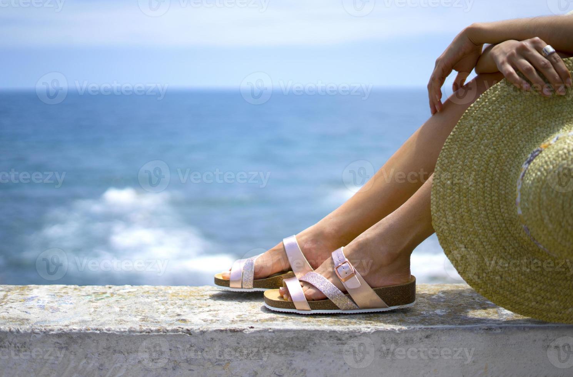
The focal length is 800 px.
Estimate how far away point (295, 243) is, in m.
1.457
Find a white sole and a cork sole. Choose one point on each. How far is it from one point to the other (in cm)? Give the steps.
White sole: at (337, 310), depth ~ 134.4 cm
Cork sole: at (328, 306), depth ~ 134.1 cm
Difference in the image plane ~ 1.6 cm
Depth difference = 134.4 - 134.1 = 0.3 cm
Total distance = sqrt(difference in the image plane**2 + depth difference**2) = sqrt(1.6**2 + 0.3**2) = 1.6 cm
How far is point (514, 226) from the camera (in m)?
1.207
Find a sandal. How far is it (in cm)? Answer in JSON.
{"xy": [339, 299], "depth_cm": 133.8}
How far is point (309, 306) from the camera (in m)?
1.339
